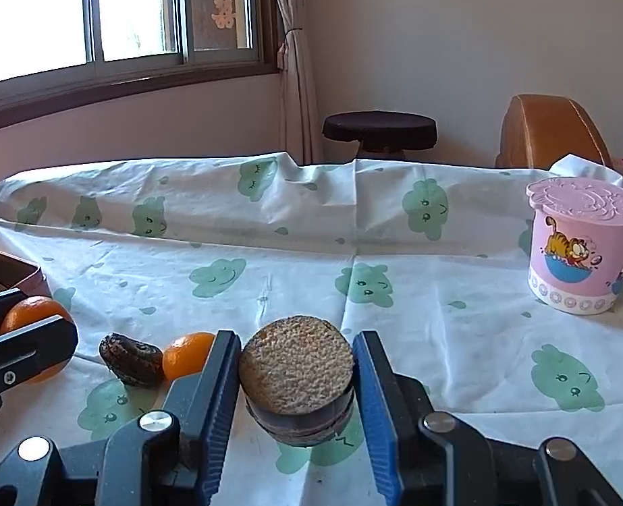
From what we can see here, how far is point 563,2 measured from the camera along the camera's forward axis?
1656 mm

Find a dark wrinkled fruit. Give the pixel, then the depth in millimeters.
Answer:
(131,356), 218 millimeters

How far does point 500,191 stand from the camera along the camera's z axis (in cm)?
38.0

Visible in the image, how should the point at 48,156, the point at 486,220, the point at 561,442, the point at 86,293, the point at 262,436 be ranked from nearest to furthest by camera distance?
1. the point at 561,442
2. the point at 262,436
3. the point at 86,293
4. the point at 486,220
5. the point at 48,156

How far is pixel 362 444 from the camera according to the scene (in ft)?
0.621

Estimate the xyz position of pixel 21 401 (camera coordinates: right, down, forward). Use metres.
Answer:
(-0.181, 0.096, 0.203)

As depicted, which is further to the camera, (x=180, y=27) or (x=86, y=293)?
(x=180, y=27)

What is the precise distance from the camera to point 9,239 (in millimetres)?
403

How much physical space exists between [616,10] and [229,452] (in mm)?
2601

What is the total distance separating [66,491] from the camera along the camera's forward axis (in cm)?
6.2

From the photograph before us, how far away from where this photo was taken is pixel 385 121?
2072 mm

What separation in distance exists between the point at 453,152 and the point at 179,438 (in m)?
2.503

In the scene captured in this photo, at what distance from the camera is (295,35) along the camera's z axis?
214.8 cm

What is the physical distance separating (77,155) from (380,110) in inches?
66.79

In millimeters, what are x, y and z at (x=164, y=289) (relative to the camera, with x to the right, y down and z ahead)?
(-120, 31, 323)

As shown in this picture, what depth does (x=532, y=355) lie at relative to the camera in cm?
24.3

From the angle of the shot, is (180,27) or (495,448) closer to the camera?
(495,448)

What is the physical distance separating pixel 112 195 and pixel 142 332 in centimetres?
23.4
